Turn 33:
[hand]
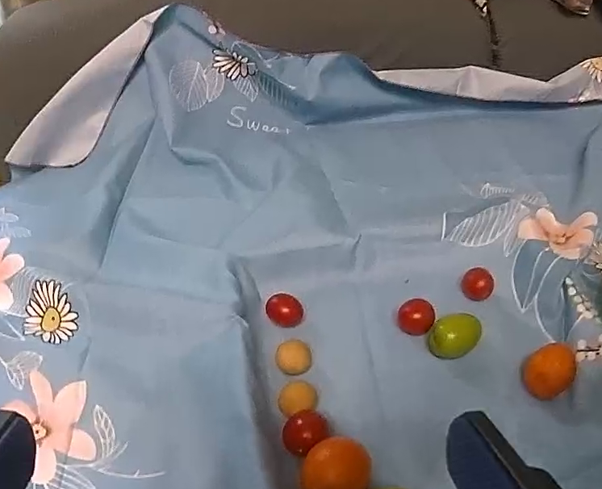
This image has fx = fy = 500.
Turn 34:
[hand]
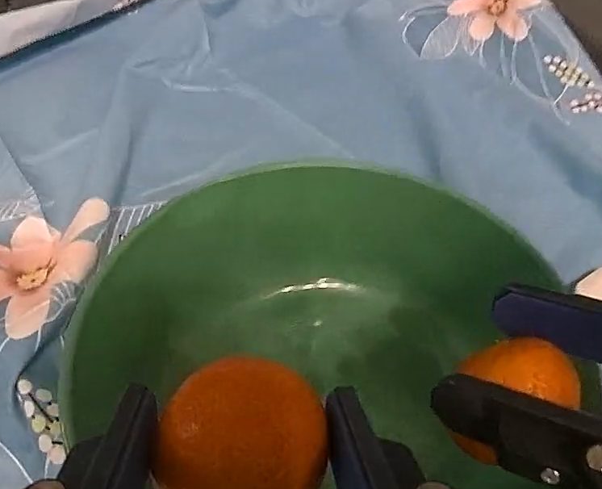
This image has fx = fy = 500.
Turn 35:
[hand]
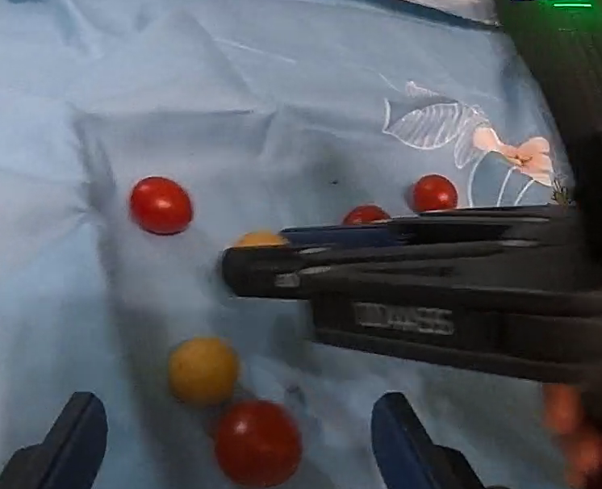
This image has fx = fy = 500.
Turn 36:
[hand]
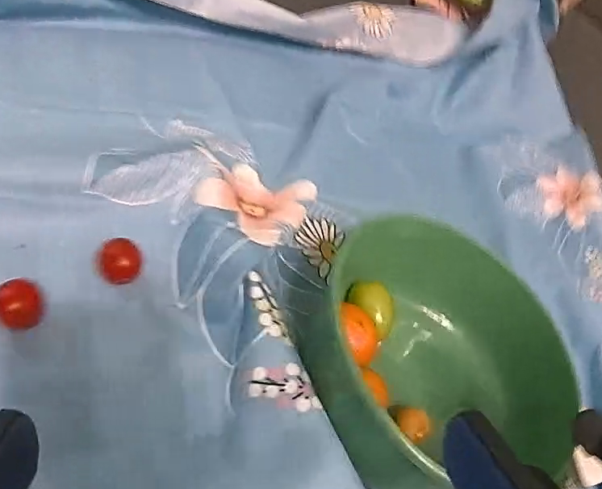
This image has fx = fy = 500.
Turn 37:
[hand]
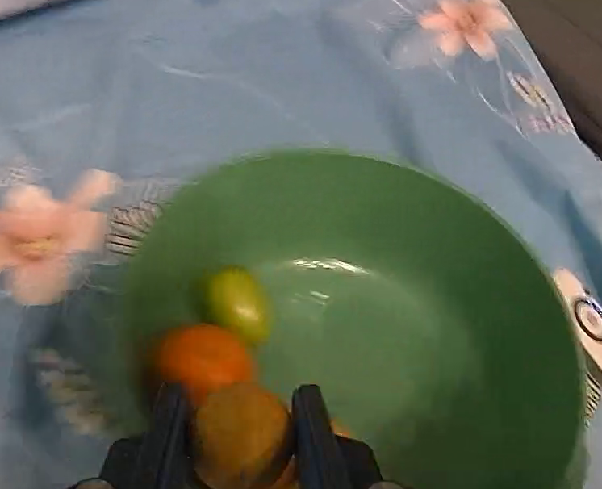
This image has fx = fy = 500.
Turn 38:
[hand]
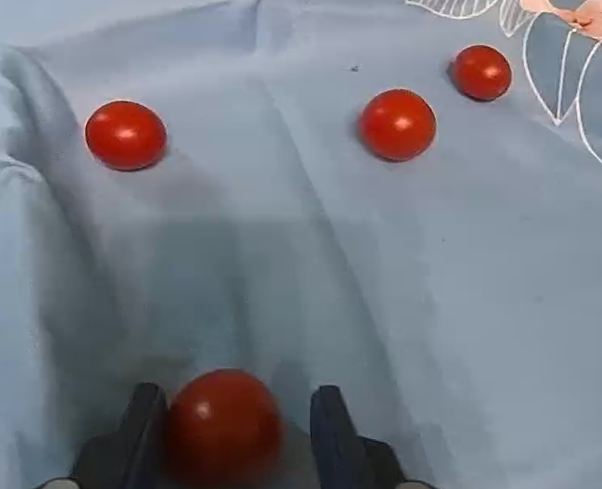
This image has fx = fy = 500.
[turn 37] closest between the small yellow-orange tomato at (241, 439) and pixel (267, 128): The small yellow-orange tomato at (241, 439)
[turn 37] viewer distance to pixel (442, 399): 0.254 m
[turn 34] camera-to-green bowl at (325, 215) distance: 0.251 m
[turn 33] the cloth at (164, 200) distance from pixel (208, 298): 0.186 m
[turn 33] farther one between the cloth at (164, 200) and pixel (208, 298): The cloth at (164, 200)
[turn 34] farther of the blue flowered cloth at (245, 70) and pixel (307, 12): Pixel (307, 12)
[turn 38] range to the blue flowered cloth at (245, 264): 0.161 m
